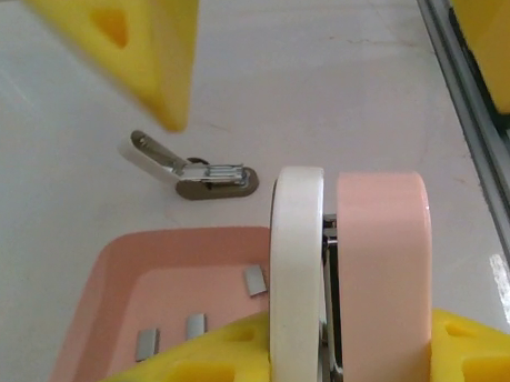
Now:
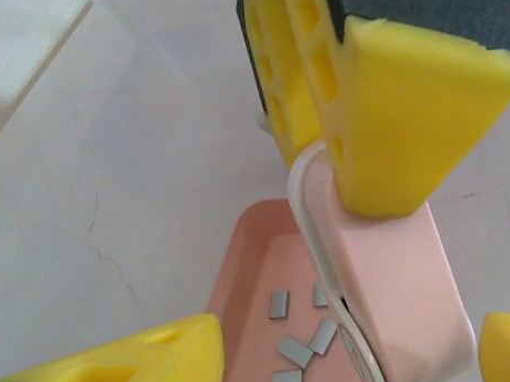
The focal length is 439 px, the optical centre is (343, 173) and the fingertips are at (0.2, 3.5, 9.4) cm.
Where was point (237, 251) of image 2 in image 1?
[96, 292]
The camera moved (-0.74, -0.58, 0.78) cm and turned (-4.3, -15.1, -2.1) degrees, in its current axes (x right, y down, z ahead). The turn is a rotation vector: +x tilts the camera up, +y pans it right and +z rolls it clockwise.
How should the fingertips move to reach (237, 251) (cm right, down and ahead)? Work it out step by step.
In image 1: (96, 292)
Lens distortion: small, but there's too little parallax to triangulate reliably
Depth by eye ~ 31.5 cm
Right of the camera = (x - centre x) * depth / focal length = (237 - 343) * 31.5 / 439 = -7.6 cm
Down from the camera = (y - centre y) * depth / focal length = (251 - 173) * 31.5 / 439 = 5.6 cm
Offset = (right, down, depth) - fingertips = (-7.6, 5.6, 31.5) - (0.2, 3.5, 9.4) = (-7.8, 2.1, 22.1) cm
Between the fingers? no
